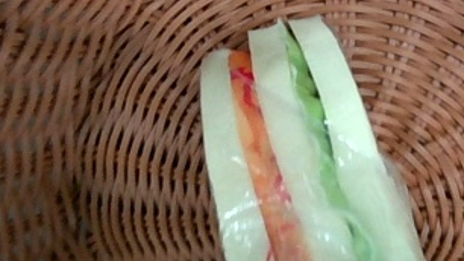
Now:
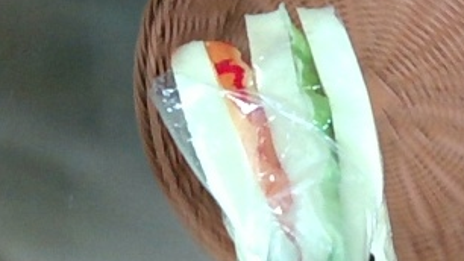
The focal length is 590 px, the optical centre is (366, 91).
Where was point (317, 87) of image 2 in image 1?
moved
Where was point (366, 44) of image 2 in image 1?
hidden
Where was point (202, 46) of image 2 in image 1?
moved
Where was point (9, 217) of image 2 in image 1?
out of view
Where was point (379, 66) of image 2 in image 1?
hidden
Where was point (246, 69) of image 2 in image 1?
moved
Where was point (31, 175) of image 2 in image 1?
out of view
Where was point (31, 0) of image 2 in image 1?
out of view
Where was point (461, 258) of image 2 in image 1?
out of view
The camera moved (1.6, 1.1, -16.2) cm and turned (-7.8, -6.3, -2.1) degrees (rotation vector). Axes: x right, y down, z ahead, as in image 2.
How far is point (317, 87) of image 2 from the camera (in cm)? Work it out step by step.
Match in image 1: it moved, so can't triangulate
Depth by eye ≈ 16.0 cm
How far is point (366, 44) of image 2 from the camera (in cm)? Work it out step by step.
Match in image 1: hidden, so can't triangulate
Depth by eye ≈ 38.0 cm
